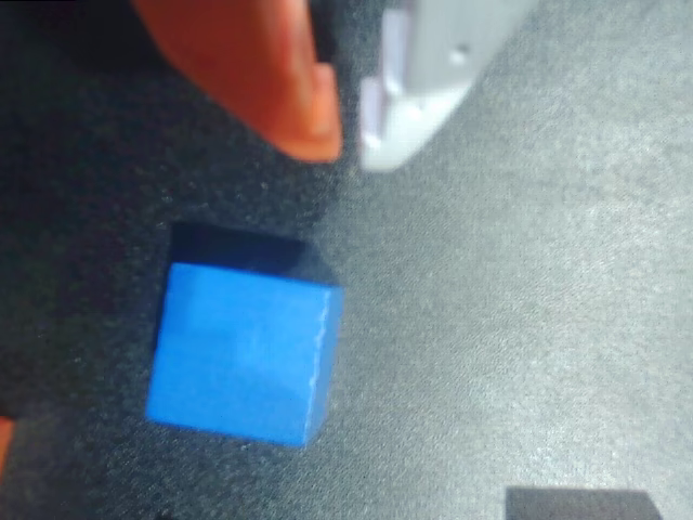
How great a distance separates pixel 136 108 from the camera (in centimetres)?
11.6

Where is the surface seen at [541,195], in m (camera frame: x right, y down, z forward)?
(0.027, -0.010, 0.110)

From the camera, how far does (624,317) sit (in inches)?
4.16

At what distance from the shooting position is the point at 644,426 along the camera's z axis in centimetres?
10.2

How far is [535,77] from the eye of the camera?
0.113 meters

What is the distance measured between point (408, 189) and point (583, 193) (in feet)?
0.089

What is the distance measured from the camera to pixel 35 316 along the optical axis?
11.2 cm

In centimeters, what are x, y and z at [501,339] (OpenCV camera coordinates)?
(2.0, 1.2, 10.7)

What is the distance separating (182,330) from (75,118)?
0.048m

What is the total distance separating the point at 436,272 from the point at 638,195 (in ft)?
0.111

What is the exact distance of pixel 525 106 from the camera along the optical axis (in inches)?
4.43

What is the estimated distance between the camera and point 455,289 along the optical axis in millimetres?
109

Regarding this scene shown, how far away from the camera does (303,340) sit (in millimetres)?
90

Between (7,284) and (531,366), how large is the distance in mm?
85
